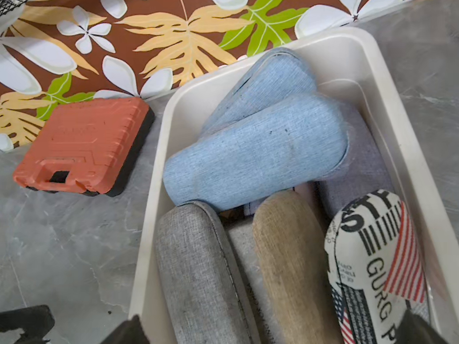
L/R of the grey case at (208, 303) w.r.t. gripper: Left.
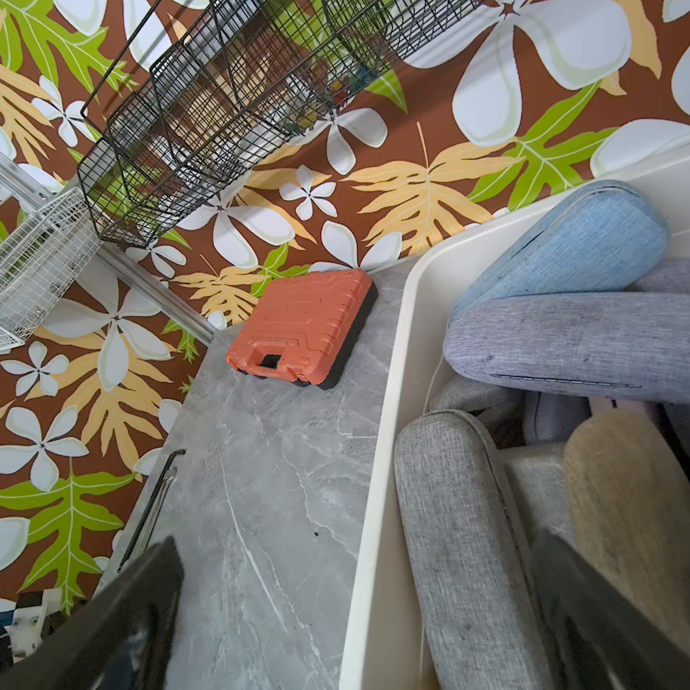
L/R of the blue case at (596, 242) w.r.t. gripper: Right.
